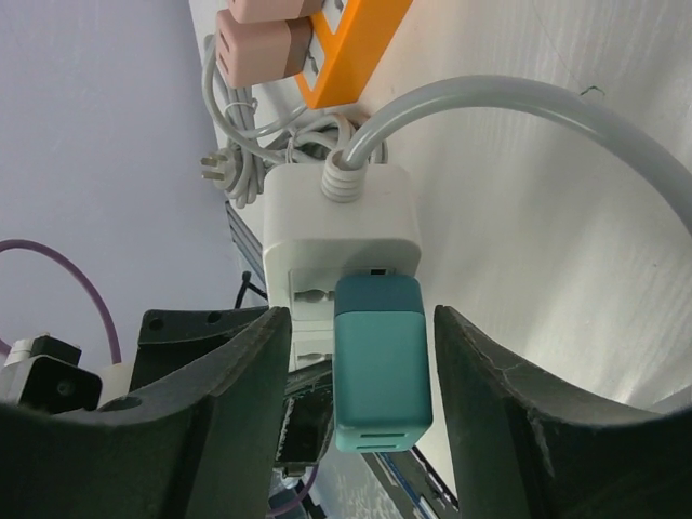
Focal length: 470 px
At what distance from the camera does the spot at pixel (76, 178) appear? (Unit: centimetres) ~68.5 centimetres
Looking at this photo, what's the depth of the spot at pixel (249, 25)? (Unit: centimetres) ~24.0 centimetres
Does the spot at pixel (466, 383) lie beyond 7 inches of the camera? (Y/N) N
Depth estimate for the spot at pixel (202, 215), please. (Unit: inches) ~31.6 inches
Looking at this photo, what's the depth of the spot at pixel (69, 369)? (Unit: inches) ~9.8 inches
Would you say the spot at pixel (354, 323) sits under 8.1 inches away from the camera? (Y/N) Y
